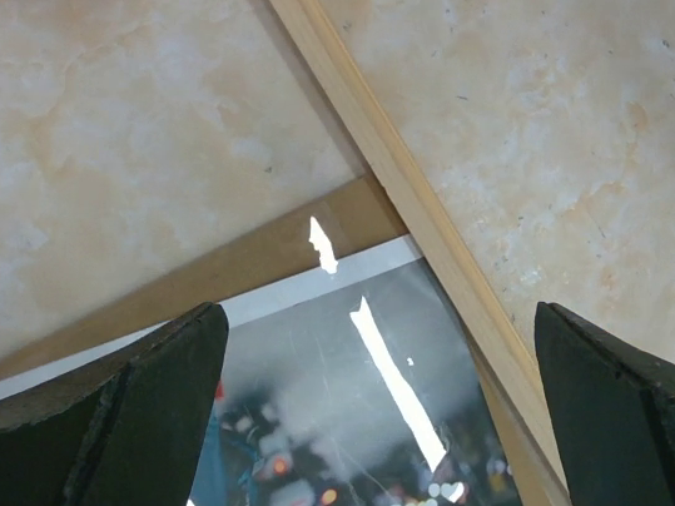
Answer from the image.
In camera coordinates, the point at (541, 214) has a depth of 341 millimeters.
distance from the point at (120, 63) to the point at (671, 63) is roughly 358 millimeters
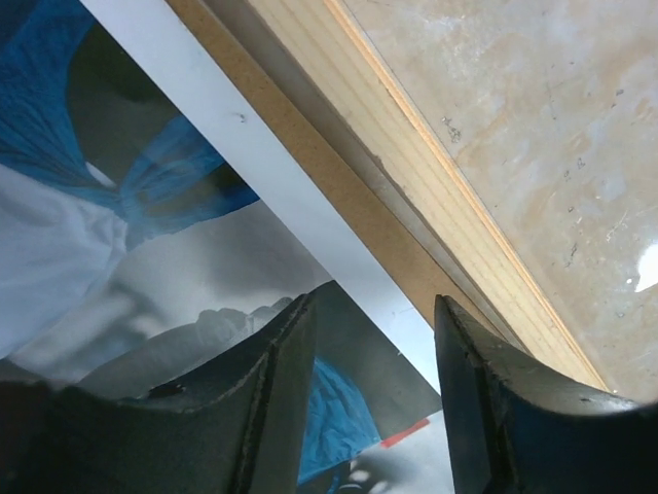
In camera coordinates, the point at (373, 379) has a depth of 181 millimeters.
distance from the point at (373, 379) to the point at (113, 94) is roughly 134 millimeters
